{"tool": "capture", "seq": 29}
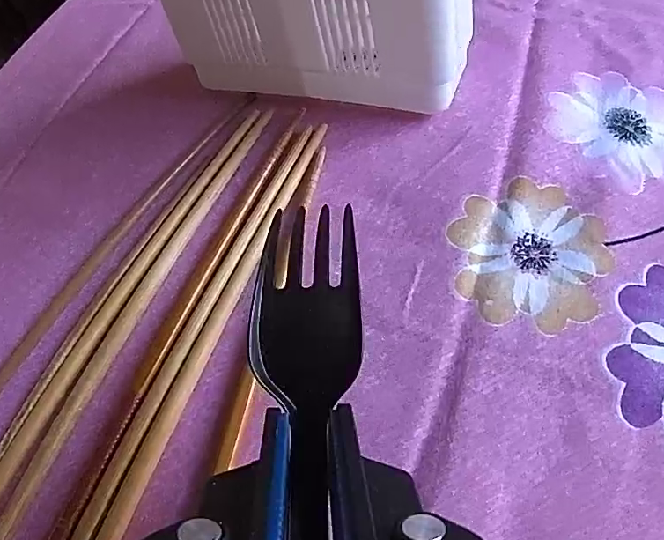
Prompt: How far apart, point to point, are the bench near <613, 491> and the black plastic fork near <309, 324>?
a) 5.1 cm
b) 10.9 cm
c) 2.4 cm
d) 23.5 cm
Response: b)

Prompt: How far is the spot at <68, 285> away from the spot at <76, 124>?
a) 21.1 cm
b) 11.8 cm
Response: b)

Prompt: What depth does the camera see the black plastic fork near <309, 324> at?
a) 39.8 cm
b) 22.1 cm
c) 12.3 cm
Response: c)

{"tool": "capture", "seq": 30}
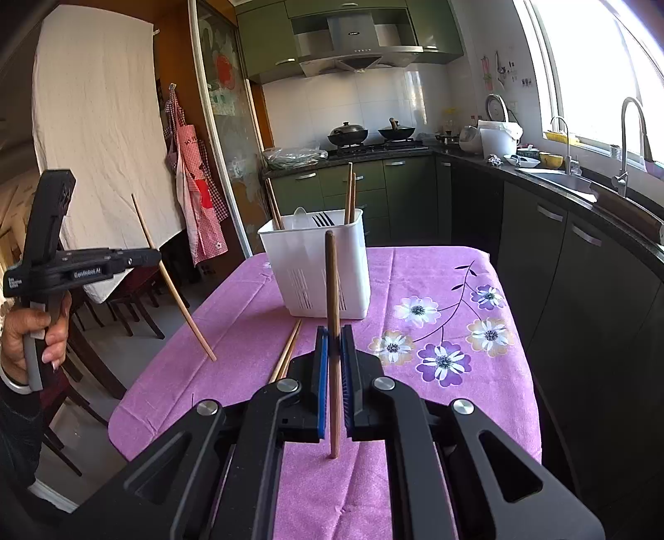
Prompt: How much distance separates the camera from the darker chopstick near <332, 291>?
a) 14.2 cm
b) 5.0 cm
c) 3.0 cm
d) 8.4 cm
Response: a)

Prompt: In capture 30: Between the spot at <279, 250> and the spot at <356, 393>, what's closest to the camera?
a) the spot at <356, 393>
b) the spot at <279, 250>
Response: a)

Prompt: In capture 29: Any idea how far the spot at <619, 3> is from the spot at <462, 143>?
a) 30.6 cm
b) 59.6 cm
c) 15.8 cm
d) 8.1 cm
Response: c)

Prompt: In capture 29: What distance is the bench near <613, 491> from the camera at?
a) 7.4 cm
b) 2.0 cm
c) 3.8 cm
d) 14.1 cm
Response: d)

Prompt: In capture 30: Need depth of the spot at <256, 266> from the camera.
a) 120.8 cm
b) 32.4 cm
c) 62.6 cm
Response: c)

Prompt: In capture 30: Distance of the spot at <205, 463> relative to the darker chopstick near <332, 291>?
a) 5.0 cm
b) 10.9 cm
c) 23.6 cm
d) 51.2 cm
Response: b)

